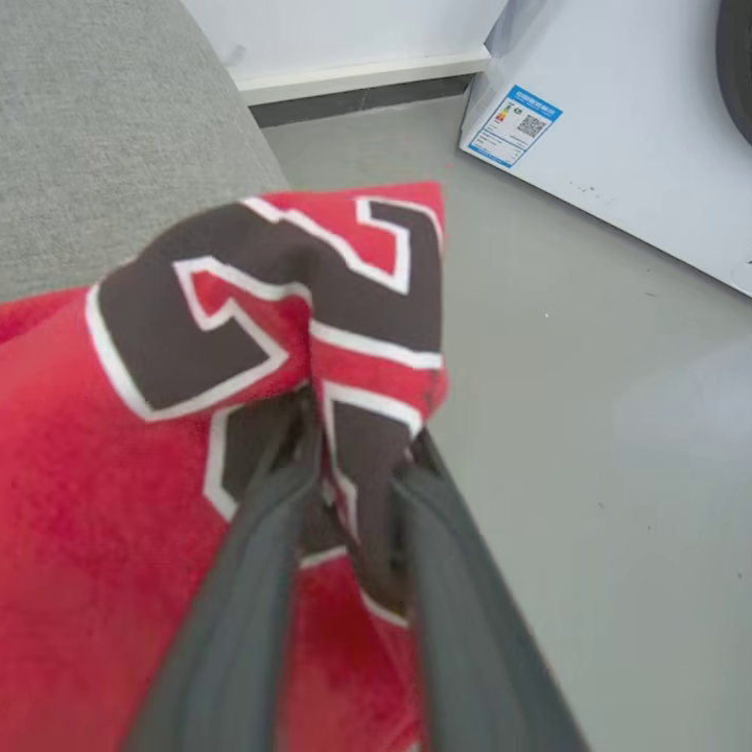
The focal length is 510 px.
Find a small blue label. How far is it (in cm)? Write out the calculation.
Position in the image: (524, 116)
Endpoints: (490, 160), (538, 97)
Apparent size = sqrt((538 - 490)**2 + (160 - 97)**2) = 79 px
True size ~ 11.4 cm
Distance = focal length * true size / apparent size = 510 * 11.4 / 79 = 73.6 cm
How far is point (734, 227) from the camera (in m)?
0.776
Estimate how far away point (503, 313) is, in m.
0.754
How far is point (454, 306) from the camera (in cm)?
73.4
